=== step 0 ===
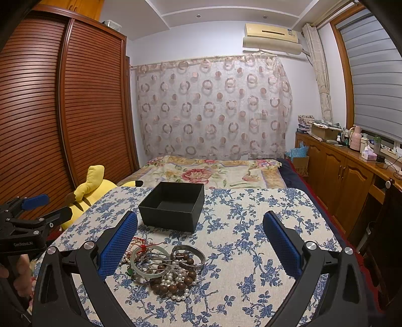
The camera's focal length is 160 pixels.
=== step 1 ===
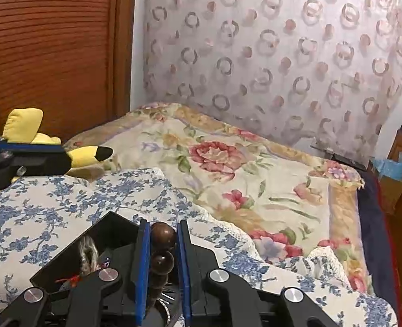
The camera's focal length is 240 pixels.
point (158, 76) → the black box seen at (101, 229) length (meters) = 2.10
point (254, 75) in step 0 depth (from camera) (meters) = 1.76
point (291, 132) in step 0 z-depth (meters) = 1.97
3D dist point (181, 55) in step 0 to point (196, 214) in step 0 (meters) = 2.33
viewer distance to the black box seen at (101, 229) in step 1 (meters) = 0.25
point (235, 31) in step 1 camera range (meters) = 1.73
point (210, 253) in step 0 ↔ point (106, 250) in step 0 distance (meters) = 0.24
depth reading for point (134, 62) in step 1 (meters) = 2.08
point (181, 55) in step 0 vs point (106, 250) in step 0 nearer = point (106, 250) in step 0
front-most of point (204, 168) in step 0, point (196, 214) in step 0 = point (196, 214) in step 0
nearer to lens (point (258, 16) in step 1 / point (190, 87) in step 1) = point (258, 16) in step 1
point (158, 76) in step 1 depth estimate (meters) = 2.13
